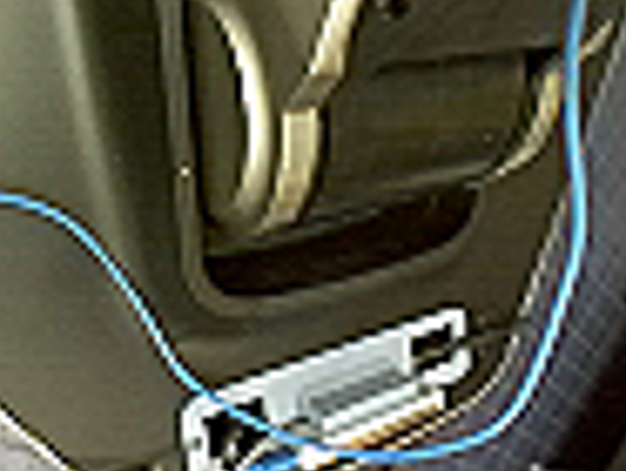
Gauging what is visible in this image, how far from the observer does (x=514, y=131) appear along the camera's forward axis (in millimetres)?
318

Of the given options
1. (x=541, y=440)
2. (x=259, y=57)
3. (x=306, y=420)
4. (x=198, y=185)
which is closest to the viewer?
(x=259, y=57)

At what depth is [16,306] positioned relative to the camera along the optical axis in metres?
0.267

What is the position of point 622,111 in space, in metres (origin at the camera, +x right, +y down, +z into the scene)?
(0.528, -0.214, 1.137)

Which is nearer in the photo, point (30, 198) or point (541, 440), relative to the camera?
point (30, 198)

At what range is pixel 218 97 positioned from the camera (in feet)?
0.843

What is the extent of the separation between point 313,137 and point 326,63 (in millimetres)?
32

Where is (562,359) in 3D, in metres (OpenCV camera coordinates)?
(0.460, 0.235, 1.199)

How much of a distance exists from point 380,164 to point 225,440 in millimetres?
181

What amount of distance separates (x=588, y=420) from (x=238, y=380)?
3.870 ft

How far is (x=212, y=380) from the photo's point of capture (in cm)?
33.2

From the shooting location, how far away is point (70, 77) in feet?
0.891

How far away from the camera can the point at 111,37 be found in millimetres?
270

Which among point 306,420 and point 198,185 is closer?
point 198,185

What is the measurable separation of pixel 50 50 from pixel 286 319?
0.631ft

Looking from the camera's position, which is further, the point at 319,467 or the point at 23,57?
the point at 319,467

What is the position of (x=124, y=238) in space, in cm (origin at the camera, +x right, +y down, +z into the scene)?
(-9.4, 0.2, 29.3)

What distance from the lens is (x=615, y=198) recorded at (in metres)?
1.187

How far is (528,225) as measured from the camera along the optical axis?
0.468 m

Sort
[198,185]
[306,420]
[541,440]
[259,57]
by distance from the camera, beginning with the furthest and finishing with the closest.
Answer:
[541,440]
[306,420]
[198,185]
[259,57]

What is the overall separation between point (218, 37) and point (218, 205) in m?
0.073

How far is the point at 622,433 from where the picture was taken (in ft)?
4.619

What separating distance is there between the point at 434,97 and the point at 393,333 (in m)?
0.181
